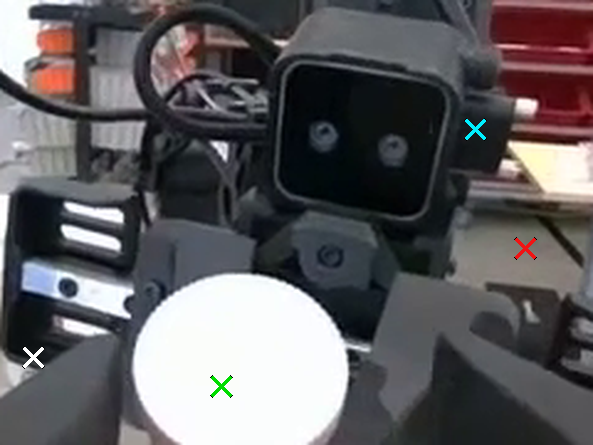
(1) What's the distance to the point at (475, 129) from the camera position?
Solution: 21.9 centimeters.
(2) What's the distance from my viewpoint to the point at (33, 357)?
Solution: 23.7 centimeters.
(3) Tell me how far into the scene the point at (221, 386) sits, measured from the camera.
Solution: 10.4 centimeters.
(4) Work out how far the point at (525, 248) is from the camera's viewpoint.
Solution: 425.1 centimeters.
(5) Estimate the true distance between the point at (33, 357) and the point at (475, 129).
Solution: 14.5 centimeters.
